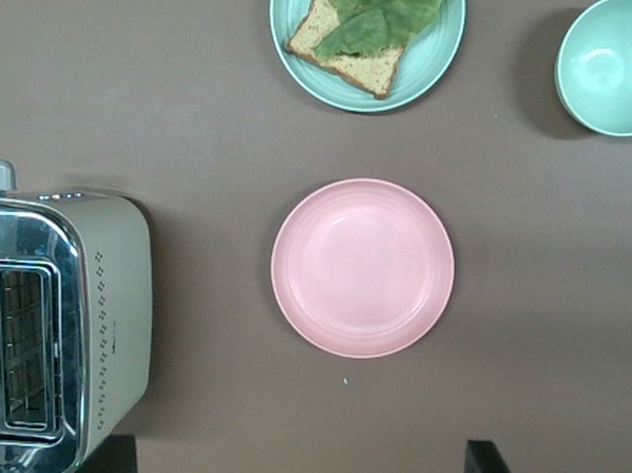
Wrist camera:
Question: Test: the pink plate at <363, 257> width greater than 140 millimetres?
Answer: Yes.

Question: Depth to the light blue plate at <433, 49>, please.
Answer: 58.2 centimetres.

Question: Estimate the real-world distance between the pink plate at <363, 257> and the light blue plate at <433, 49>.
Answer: 23.4 centimetres.

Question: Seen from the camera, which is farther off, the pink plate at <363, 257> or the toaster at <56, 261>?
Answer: The pink plate.

